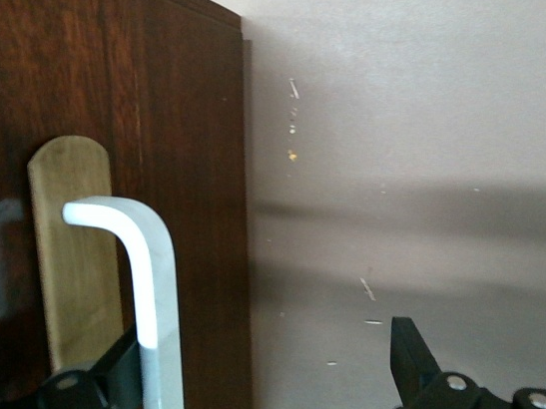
the handle at (155, 305) offset from gripper (L/R) (centimeters; use signs: + is right) ... -4
Image up/down needed from the gripper's centerline for the handle at (155, 305) ... up
